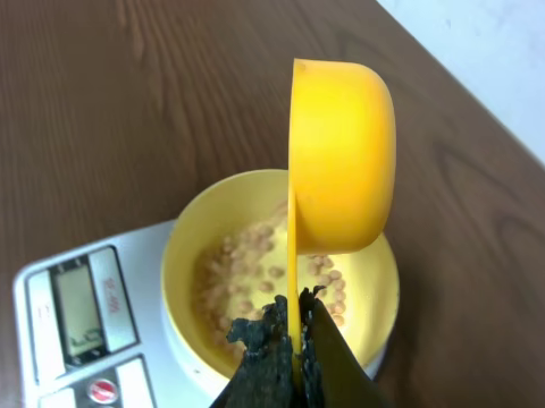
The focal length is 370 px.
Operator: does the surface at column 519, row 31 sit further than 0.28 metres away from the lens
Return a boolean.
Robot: true
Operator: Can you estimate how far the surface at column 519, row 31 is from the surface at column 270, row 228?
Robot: 0.345 metres
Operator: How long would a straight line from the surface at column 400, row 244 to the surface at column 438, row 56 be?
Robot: 0.294 metres
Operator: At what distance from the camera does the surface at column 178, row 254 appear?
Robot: 0.192 metres
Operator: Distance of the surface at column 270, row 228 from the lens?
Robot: 0.241 metres
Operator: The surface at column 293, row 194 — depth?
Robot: 0.097 metres
